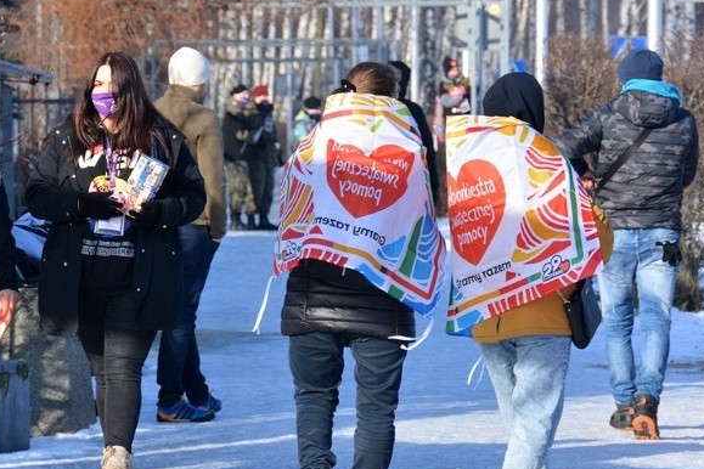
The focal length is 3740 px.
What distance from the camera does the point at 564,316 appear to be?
13055mm

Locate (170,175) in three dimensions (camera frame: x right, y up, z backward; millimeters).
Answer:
(-687, 223, -14164)

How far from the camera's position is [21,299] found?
1738 centimetres

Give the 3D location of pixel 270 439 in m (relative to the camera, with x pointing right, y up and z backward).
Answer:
(-0.38, -0.95, -17.35)

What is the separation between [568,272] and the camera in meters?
13.0

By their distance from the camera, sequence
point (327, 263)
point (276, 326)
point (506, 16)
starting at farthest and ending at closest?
point (506, 16) > point (276, 326) > point (327, 263)

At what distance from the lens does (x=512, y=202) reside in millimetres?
13047

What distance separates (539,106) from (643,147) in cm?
435

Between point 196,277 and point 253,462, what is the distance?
82.5 inches

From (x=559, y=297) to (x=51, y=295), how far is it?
202 cm

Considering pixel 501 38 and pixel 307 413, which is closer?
pixel 307 413

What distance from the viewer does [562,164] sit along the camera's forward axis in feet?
43.1

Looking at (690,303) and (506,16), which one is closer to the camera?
(690,303)

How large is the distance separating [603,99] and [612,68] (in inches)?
32.5

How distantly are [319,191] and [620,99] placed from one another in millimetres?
4973

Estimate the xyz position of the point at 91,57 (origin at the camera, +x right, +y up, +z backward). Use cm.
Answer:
(-382, 260, -5484)

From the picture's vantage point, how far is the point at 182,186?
46.7 feet

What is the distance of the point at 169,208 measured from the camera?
45.4 feet

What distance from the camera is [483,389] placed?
20.9 metres

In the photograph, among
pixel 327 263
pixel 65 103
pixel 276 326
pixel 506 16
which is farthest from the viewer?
pixel 506 16

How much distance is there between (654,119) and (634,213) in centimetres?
47

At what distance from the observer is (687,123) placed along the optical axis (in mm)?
17999
